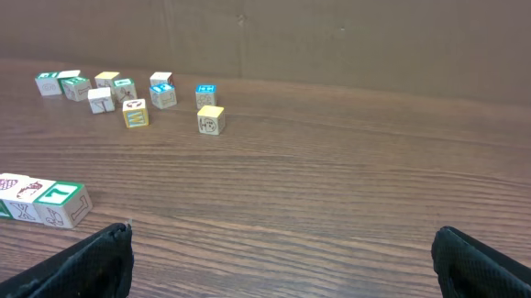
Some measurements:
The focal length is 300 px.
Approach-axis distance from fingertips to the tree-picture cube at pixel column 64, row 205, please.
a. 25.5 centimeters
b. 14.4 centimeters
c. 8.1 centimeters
b
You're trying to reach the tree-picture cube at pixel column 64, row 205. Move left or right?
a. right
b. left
b
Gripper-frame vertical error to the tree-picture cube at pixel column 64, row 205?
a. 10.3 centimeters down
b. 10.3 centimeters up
a
